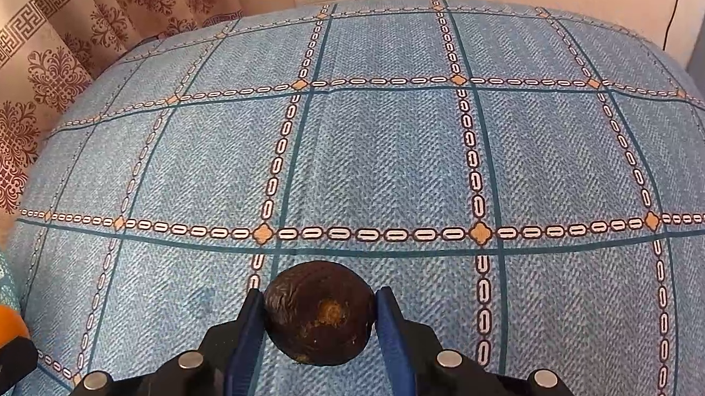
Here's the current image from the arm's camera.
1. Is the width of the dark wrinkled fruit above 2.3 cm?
Yes.
